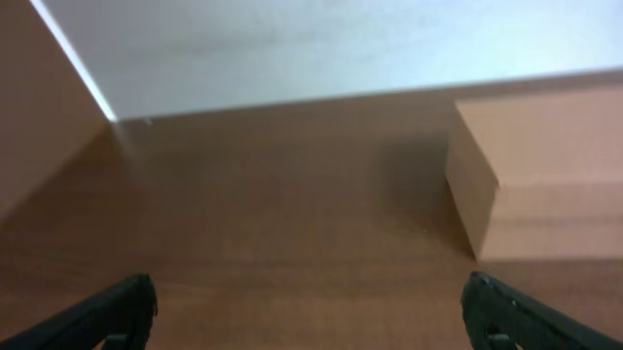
Question: Is the gripper going to be short of the tan cardboard container seen at column 535, row 169 even after moving 200 mm in the direction it points?
Answer: No.

Question: Which direction, left or right, aligns the end effector with the tan cardboard container seen at column 535, row 169? Reply in plain English.
Answer: To reach the tan cardboard container seen at column 535, row 169, the hand has to go right.

